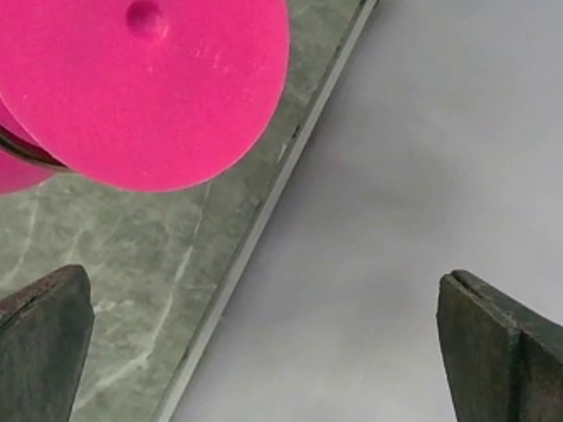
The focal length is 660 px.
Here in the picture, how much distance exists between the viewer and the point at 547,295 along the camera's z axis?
39.9 centimetres

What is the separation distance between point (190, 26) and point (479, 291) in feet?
0.280

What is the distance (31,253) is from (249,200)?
19.0 cm

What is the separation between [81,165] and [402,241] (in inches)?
15.68

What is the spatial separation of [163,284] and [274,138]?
16.4 cm

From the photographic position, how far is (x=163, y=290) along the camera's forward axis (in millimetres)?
526

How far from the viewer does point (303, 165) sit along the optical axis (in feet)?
2.110

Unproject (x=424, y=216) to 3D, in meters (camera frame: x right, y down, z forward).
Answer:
(0.109, 0.004, 0.505)

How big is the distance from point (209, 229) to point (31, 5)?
1.406 feet

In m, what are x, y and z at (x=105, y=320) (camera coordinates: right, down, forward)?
(-0.132, 0.081, 0.496)

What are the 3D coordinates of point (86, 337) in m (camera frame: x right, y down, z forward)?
(-0.043, 0.028, 0.148)

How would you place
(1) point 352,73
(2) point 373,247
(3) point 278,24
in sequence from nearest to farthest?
(3) point 278,24 < (2) point 373,247 < (1) point 352,73

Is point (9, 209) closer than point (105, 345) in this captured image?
Yes

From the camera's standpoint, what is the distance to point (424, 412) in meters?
0.415

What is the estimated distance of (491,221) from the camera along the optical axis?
0.458 metres

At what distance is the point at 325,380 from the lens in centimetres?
48.4

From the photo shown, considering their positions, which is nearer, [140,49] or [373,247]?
[140,49]

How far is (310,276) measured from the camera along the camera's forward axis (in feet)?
1.816

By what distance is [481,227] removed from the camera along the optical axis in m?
0.461

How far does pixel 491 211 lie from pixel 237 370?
244mm

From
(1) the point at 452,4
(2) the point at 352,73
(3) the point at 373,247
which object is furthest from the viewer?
(2) the point at 352,73

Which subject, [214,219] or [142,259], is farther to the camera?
[214,219]

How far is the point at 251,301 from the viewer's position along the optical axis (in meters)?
0.587
